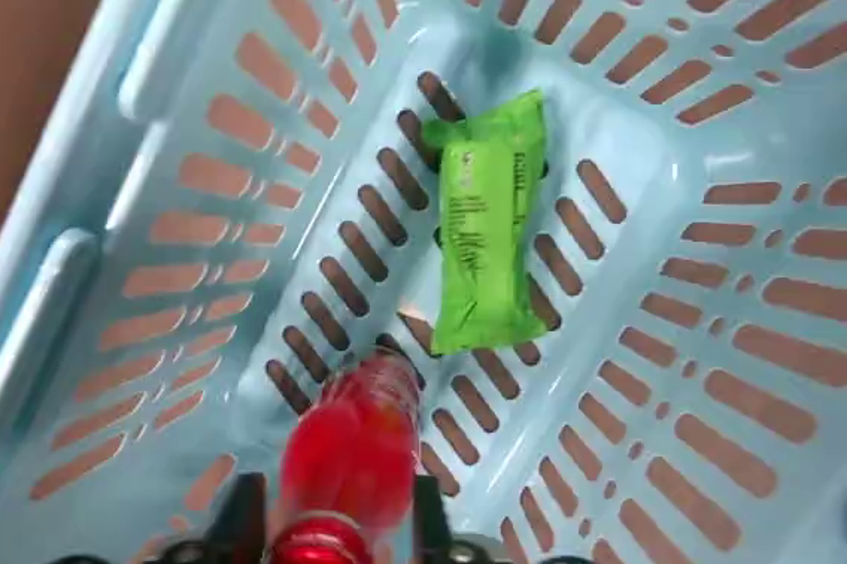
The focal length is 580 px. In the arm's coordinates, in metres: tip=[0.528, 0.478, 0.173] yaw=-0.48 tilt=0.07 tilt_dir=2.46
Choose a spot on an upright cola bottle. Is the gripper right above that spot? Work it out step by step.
Upright cola bottle: pixel (340, 466)
Spot straight below the gripper: (340, 500)
Offset right in the picture ≈ -0.001 m
Offset up in the picture ≈ 0.005 m
Picture right, in the arm's axes = (cos(yaw), sin(yaw)) = (cos(-0.48), sin(-0.48)) = (0.887, -0.462)
Picture up, in the arm's axes = (-sin(yaw), cos(yaw)) = (0.462, 0.887)
Move = offset right * picture right + offset up * picture up = -0.001 * (0.887, -0.462) + 0.005 * (0.462, 0.887) = (0.001, 0.005) m
Goal = tip + move = (0.528, 0.478) + (0.001, 0.005) = (0.529, 0.483) m
Length of the move = sqrt(0.001^2 + 0.005^2) = 0.005 m
Lined up (within 0.02 m)? 0.005 < 0.02, so yes
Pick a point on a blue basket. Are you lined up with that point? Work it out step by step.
Blue basket: pixel (51, 327)
Spot straight below the gripper: (340, 500)
Offset right in the picture ≈ -0.075 m
Offset up in the picture ≈ 0.048 m
Picture right, in the arm's axes = (cos(yaw), sin(yaw)) = (cos(-0.48), sin(-0.48)) = (0.887, -0.462)
Picture up, in the arm's axes = (-sin(yaw), cos(yaw)) = (0.462, 0.887)
Move = offset right * picture right + offset up * picture up = -0.075 * (0.887, -0.462) + 0.048 * (0.462, 0.887) = (-0.044, 0.077) m
Goal = tip + move = (0.528, 0.478) + (-0.044, 0.077) = (0.484, 0.555) m
Length of the move = sqrt((-0.044)^2 + 0.077^2) = 0.089 m
Lined up (within 0.02 m)? 0.089 >= 0.02, so no
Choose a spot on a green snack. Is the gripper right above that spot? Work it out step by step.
Green snack: pixel (486, 243)
Spot straight below the gripper: (340, 500)
Offset right in the picture ≈ 0.053 m
Offset up in the picture ≈ 0.067 m
Picture right, in the arm's axes = (cos(yaw), sin(yaw)) = (cos(-0.48), sin(-0.48)) = (0.887, -0.462)
Picture up, in the arm's axes = (-sin(yaw), cos(yaw)) = (0.462, 0.887)
Move = offset right * picture right + offset up * picture up = 0.053 * (0.887, -0.462) + 0.067 * (0.462, 0.887) = (0.078, 0.035) m
Goal = tip + move = (0.528, 0.478) + (0.078, 0.035) = (0.606, 0.513) m
Length of the move = sqrt(0.078^2 + 0.035^2) = 0.085 m
Lined up (within 0.02 m)? 0.085 >= 0.02, so no
